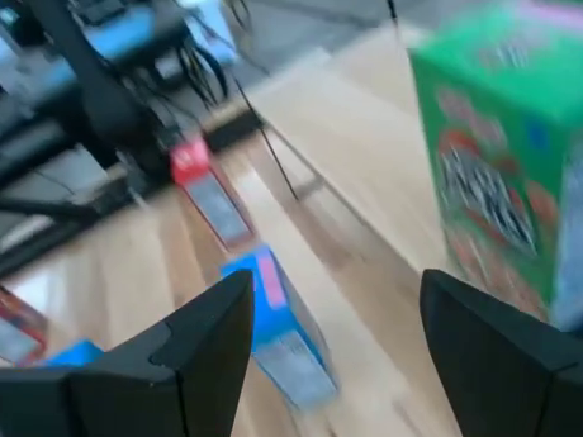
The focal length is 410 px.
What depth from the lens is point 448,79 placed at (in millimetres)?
131

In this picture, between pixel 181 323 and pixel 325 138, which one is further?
pixel 325 138

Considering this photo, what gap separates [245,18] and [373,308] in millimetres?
3991

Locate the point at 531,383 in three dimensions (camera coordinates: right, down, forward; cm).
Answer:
(3.7, 2.5, 6.2)

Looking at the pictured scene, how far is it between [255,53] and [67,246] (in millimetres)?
2740

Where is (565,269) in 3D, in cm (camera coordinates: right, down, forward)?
(9.0, 1.7, 13.2)

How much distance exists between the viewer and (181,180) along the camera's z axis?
1.536 feet

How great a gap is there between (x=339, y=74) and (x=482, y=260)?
0.304 metres

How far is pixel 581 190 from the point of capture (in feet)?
0.365

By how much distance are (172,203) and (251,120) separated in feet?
0.692

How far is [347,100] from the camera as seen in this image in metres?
0.382

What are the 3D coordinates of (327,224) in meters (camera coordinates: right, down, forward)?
(0.044, 0.008, 0.498)

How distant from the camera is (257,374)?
0.389 m

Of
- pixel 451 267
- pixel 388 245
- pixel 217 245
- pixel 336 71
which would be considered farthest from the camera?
pixel 217 245

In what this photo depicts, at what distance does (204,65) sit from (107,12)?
0.392m

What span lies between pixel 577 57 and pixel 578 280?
7.5 centimetres

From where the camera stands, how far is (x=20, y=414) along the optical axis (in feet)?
0.120

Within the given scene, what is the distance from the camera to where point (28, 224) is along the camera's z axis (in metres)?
0.780

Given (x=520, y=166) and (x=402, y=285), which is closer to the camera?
(x=520, y=166)

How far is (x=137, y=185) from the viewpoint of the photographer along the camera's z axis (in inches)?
27.95

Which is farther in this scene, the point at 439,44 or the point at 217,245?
the point at 217,245

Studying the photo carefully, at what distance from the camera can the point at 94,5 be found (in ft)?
4.157

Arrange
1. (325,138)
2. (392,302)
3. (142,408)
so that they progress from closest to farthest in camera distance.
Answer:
(142,408) < (325,138) < (392,302)
